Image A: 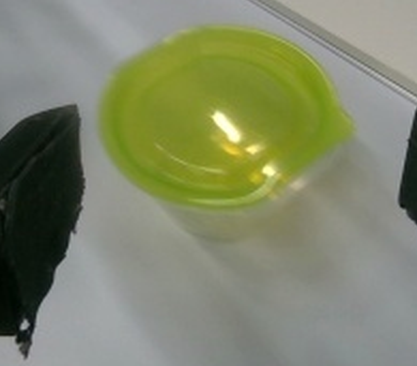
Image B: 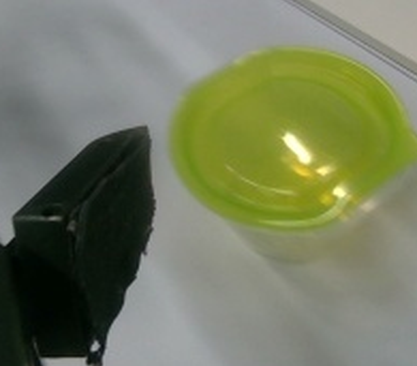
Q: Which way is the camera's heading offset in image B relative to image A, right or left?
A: Left.
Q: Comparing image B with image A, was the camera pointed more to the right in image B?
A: No.
